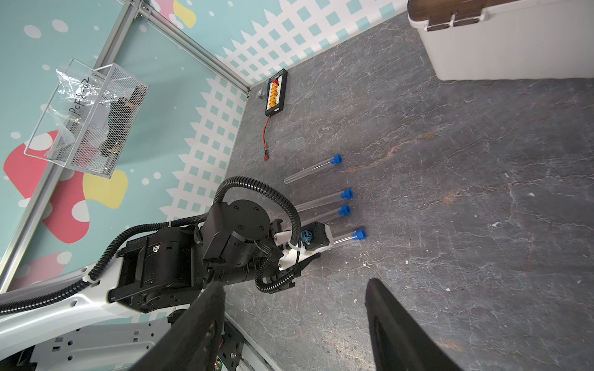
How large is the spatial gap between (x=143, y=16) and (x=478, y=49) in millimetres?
891

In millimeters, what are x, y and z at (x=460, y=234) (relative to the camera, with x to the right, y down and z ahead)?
(222, 67, 274)

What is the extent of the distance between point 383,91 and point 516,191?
10.29 inches

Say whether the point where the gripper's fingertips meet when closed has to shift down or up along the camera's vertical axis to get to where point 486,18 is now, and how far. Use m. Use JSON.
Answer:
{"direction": "up", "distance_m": 0.209}

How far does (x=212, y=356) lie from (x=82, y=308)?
0.868 feet

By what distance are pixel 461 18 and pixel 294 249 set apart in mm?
323

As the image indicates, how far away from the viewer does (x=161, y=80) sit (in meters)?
0.710

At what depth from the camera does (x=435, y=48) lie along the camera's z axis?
0.962ft

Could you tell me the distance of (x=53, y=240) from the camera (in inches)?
21.23

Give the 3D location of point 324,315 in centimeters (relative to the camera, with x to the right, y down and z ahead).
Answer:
(5.7, 22.3, 36.5)

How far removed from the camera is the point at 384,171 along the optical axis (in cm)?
37.1

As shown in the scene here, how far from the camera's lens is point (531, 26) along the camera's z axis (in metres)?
0.213

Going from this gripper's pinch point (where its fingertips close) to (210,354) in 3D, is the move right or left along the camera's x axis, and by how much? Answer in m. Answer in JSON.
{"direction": "left", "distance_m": 0.034}

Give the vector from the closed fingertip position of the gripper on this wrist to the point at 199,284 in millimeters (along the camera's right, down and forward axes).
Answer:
(-112, 67, 154)

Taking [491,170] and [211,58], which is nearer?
[491,170]

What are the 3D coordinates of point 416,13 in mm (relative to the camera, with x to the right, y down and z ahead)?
(155, -194, 258)

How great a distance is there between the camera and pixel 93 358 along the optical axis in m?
0.335

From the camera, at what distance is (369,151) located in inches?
15.82

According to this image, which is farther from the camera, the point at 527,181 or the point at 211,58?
the point at 211,58

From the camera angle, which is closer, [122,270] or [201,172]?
[122,270]

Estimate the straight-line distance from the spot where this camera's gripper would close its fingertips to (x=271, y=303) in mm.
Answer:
416

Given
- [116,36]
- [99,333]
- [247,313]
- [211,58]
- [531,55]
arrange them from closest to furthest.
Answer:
[531,55]
[99,333]
[247,313]
[116,36]
[211,58]

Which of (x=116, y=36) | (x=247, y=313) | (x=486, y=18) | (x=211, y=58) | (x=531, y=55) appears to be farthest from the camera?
(x=211, y=58)

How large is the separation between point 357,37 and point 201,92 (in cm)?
59.3

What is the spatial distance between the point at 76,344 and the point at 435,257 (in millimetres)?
550

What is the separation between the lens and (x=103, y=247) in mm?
609

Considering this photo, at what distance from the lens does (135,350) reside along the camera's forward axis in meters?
0.376
